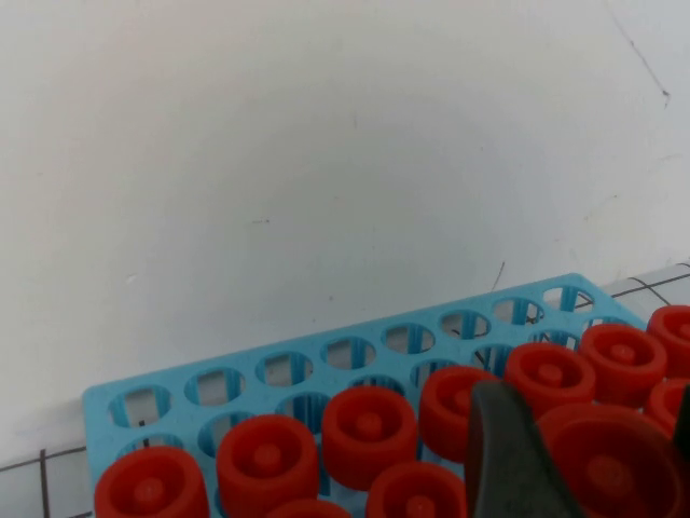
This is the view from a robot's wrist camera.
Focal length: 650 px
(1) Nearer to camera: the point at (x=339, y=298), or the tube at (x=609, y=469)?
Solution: the tube at (x=609, y=469)
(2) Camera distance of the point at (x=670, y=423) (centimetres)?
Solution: 20.3 centimetres
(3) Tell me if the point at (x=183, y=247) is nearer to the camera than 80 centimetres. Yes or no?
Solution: yes
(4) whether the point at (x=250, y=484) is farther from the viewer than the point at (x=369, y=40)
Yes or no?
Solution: no
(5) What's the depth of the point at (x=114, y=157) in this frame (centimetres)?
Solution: 28.2 centimetres
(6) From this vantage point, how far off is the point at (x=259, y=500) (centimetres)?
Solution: 18.2 centimetres
